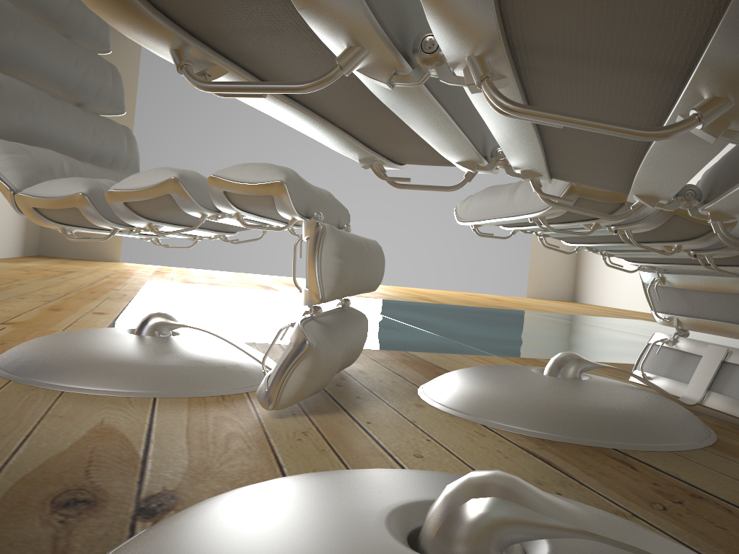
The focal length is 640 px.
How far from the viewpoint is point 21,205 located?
1.02 m

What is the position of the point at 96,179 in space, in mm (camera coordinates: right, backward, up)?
(-461, -1080, 132)

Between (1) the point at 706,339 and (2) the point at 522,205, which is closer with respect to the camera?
(2) the point at 522,205

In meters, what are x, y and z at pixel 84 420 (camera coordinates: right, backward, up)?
(-0.38, -0.85, -0.22)

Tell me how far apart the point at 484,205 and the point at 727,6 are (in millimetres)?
1107

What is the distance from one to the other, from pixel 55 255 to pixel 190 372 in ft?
18.9

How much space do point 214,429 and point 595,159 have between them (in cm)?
63

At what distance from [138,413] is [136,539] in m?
0.46

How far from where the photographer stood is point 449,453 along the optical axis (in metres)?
0.87

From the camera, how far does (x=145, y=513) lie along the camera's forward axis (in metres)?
0.58

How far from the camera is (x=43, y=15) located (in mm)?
1356

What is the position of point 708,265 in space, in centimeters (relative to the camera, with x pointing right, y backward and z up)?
(65, -124, -1)

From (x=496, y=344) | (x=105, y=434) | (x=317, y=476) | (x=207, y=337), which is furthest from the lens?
(x=496, y=344)

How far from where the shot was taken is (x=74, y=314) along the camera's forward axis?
195cm

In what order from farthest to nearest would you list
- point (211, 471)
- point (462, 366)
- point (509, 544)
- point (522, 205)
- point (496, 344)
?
point (496, 344)
point (462, 366)
point (522, 205)
point (211, 471)
point (509, 544)

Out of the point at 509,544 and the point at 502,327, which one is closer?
the point at 509,544

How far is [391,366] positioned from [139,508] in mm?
991

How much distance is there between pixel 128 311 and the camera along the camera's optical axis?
216cm

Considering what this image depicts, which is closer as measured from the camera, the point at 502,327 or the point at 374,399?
the point at 374,399

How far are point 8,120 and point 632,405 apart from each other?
117 centimetres

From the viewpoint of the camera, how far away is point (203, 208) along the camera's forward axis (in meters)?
1.04

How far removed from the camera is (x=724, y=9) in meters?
0.20

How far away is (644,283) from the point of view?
1576 mm
